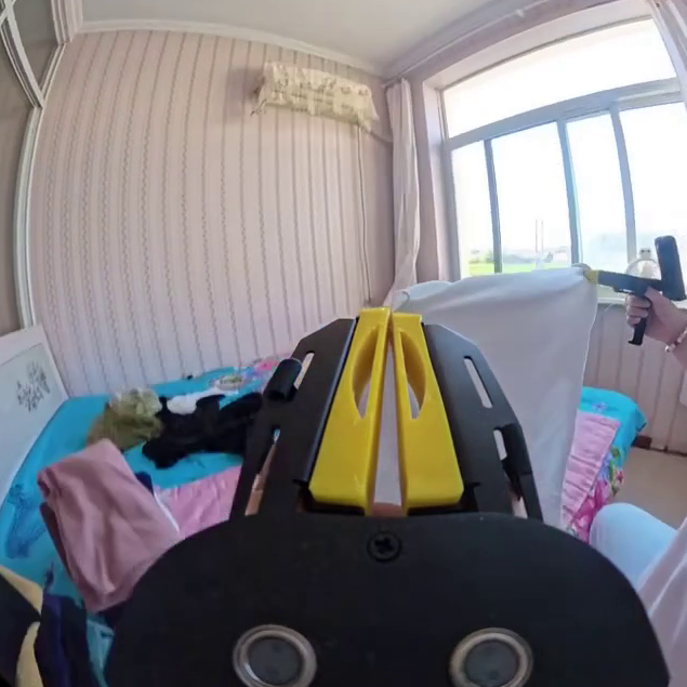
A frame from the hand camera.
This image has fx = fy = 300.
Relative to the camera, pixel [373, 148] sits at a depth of 2.555 metres.
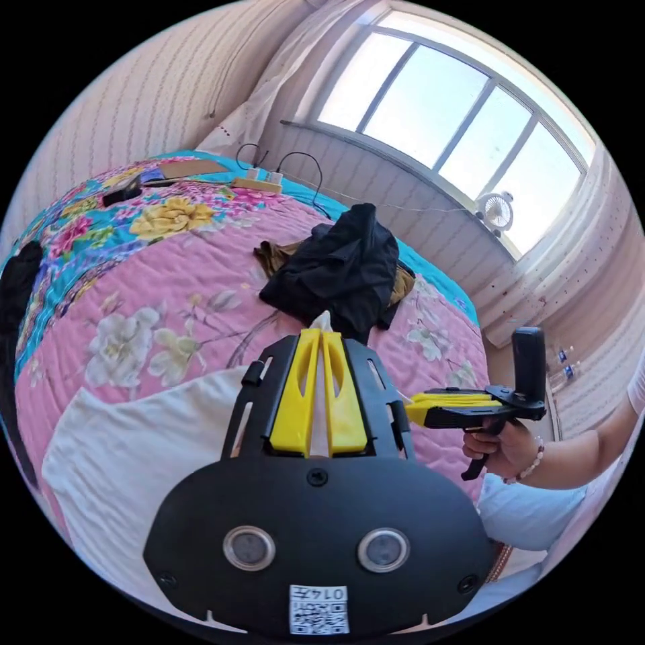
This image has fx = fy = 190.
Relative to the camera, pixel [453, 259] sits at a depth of 1.215 metres.
